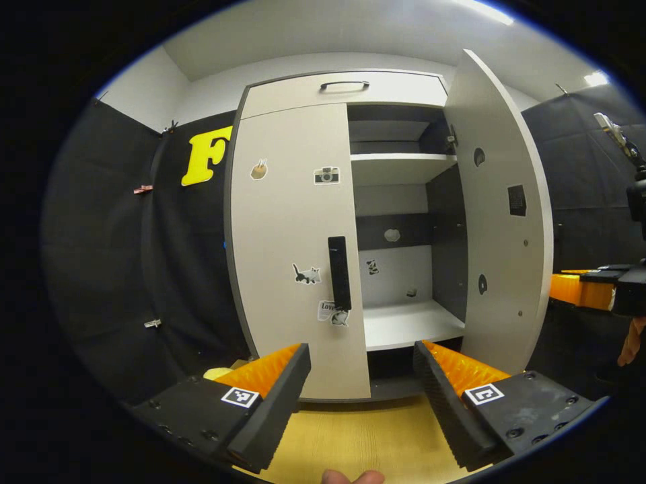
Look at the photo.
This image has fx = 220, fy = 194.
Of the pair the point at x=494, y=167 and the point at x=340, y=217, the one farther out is the point at x=340, y=217.
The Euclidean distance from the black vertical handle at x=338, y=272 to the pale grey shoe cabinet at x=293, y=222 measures 14 centimetres.
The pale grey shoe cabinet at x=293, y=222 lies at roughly 42 centimetres from the camera.
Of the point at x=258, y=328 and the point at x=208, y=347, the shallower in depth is the point at x=258, y=328.
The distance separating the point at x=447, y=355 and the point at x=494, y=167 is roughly 34 centimetres.
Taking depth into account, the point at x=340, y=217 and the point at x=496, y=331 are 39 centimetres apart.
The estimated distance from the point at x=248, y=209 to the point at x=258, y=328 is 29 centimetres.
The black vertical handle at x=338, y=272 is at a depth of 37 centimetres.
